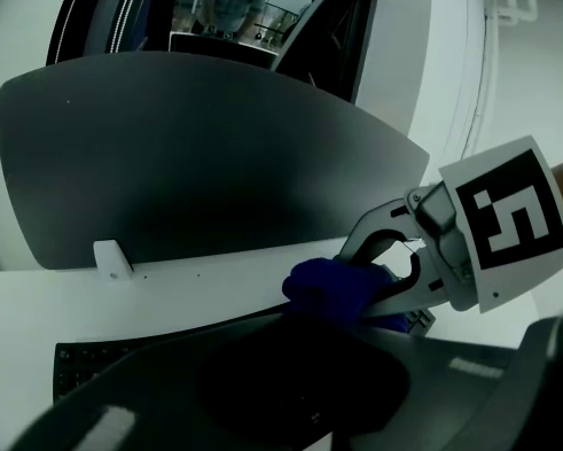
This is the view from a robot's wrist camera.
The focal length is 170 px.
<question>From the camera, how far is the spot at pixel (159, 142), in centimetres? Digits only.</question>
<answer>15.1</answer>
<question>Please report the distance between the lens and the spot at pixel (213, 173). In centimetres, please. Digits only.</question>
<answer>19.5</answer>
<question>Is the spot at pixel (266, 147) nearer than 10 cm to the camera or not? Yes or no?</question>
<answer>no</answer>
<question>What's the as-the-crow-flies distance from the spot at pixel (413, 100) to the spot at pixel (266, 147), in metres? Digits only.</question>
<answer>0.503</answer>
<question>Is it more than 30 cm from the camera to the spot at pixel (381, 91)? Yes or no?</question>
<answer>yes</answer>
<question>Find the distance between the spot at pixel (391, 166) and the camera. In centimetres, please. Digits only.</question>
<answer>32.2</answer>
